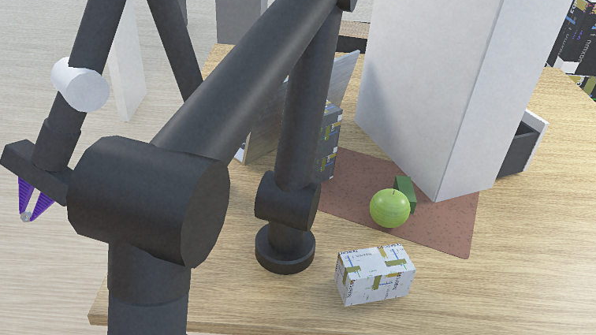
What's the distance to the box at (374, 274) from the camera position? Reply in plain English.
Measured from the camera, the box at (374, 274) is 27.5 inches away.

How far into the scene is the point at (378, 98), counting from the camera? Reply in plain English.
The point at (378, 98) lies at roughly 42.3 inches from the camera.

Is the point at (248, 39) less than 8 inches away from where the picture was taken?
Nope.

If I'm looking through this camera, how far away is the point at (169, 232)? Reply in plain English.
In camera coordinates, the point at (169, 232) has a depth of 11.6 inches.

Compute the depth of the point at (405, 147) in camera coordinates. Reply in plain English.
The point at (405, 147) sits 39.8 inches from the camera.

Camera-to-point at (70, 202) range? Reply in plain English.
The depth of the point at (70, 202) is 12.2 inches.

